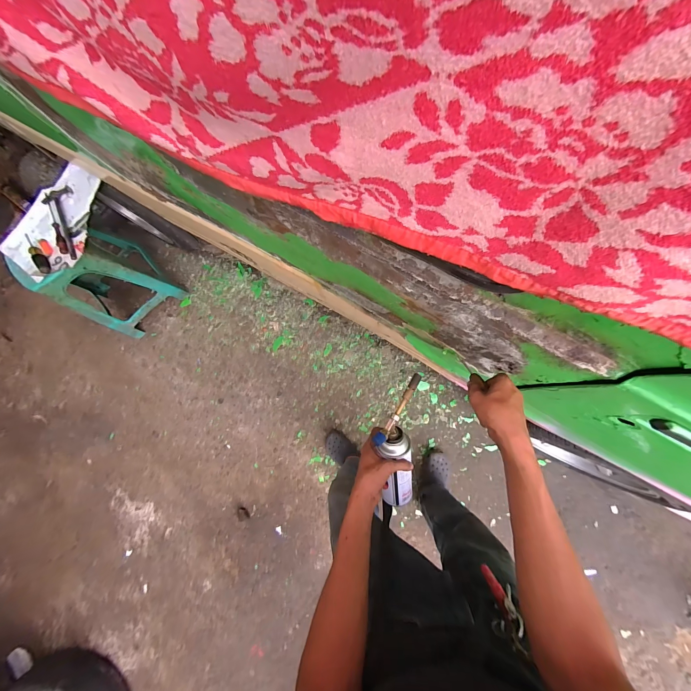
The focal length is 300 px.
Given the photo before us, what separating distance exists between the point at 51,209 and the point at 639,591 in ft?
8.00

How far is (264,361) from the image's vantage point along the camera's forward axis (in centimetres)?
132.0

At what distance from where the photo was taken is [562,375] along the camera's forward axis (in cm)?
42.9

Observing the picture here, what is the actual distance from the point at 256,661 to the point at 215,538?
475 millimetres

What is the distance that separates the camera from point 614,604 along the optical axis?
110.0 cm

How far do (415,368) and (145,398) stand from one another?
1.22 meters

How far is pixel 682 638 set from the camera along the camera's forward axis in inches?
42.49

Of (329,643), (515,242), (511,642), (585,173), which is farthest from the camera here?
(511,642)

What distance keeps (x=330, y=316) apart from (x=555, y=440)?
0.91 metres

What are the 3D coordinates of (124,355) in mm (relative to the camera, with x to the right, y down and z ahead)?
(-1056, 46, 1419)

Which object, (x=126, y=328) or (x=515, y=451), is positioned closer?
(x=515, y=451)

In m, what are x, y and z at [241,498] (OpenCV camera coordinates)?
(-0.441, 0.646, 1.259)

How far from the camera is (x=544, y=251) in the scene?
0.25m

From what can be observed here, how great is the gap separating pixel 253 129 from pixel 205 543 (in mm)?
1497

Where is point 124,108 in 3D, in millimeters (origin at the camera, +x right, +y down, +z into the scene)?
(-291, -312, 392)

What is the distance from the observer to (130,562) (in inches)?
50.61

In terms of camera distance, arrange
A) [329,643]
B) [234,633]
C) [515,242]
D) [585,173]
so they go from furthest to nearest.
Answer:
[234,633], [329,643], [515,242], [585,173]

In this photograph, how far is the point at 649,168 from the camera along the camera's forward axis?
6.67 inches

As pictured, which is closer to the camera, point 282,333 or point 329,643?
point 329,643

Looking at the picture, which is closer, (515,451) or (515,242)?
(515,242)

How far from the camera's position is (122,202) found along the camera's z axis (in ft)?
3.47

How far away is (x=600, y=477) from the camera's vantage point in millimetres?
1041

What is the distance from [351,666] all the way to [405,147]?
0.54m
